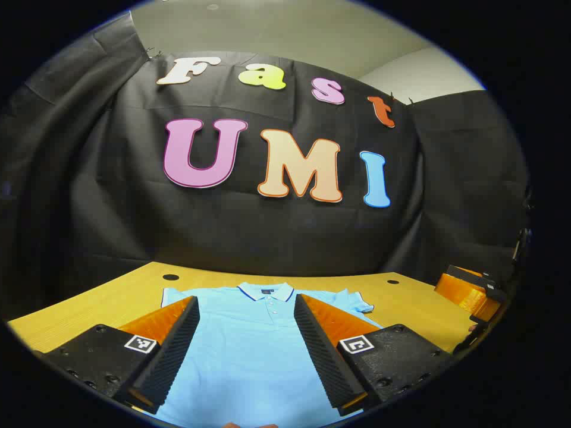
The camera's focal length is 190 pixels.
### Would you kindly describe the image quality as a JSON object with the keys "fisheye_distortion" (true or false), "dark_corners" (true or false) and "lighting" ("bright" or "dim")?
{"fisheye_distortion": true, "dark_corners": true, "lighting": "bright"}

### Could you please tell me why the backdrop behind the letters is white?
It's actually black.

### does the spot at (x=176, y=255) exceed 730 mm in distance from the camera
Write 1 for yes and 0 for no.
0

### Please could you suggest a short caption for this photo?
Gripper facing a shirt beneath colourful letters

